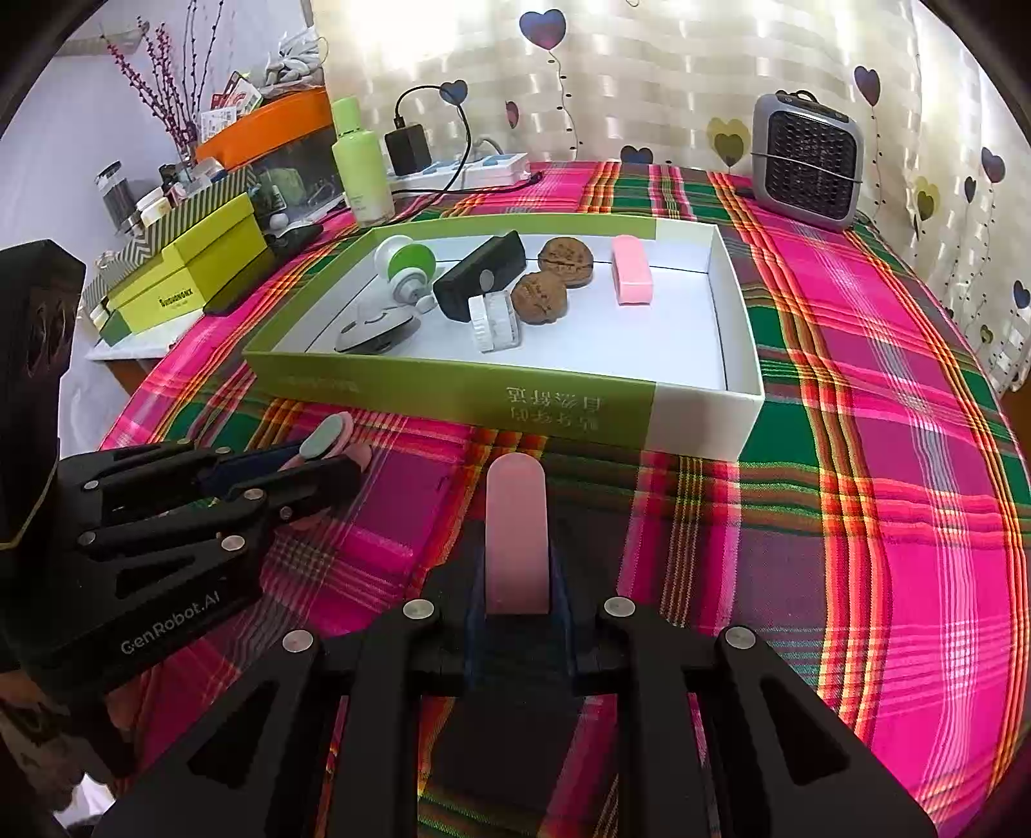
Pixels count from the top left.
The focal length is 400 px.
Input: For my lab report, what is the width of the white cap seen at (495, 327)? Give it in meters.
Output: 0.020
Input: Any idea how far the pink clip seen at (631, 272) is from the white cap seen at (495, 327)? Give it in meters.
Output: 0.078
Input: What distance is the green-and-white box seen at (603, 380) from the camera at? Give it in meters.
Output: 0.121
